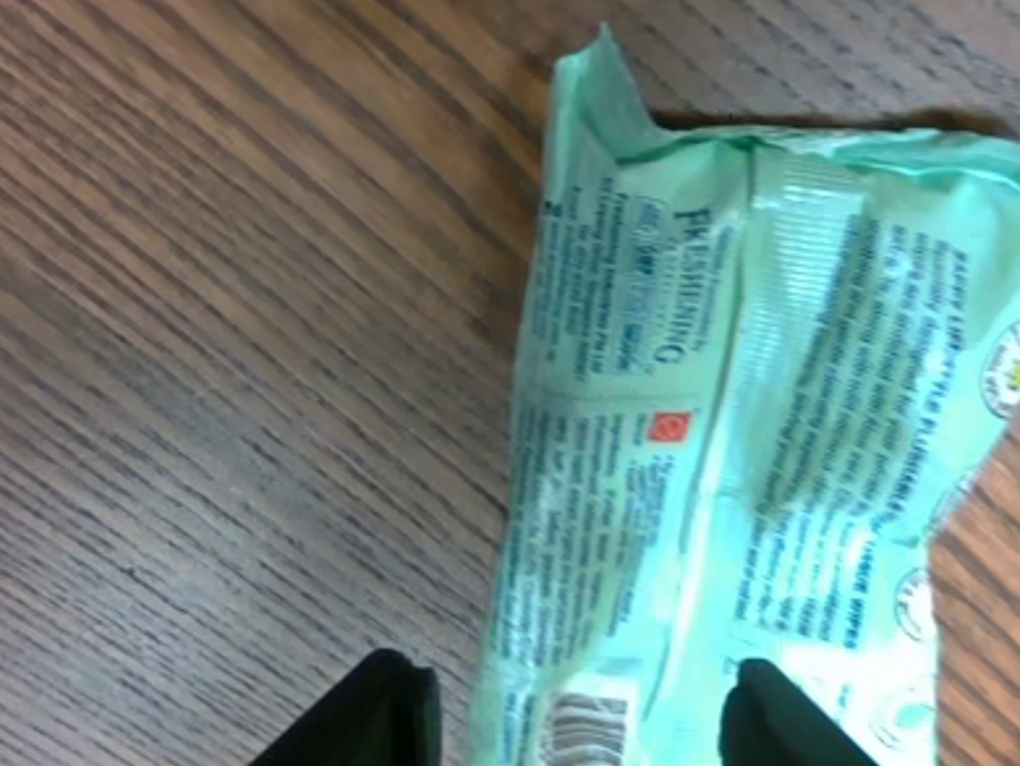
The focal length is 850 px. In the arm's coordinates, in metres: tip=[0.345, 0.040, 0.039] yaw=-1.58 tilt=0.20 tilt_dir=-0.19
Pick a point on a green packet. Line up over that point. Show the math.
Green packet: at (767, 414)
Where the gripper would land: (564, 645)
Offset right in the image ≈ 0.025 m
Offset up in the image ≈ 0.029 m
Image right, in the arm's axes = (cos(yaw), sin(yaw)) = (cos(-1.58), sin(-1.58)) = (-0.009, -1.000)
Image up, in the arm's axes = (-sin(yaw), cos(yaw)) = (1.000, -0.009)
Move = offset right × image right + offset up × image up = 0.025 × (-0.009, -1.000) + 0.029 × (1.000, -0.009) = (0.029, -0.025) m
Target = tip + move = (0.345, 0.040) + (0.029, -0.025) = (0.374, 0.015) m
Length of the move = √(0.029² + (-0.025)²) = 0.038 m
Lined up already (within 0.02 m)? 0.038 ≥ 0.02, so no
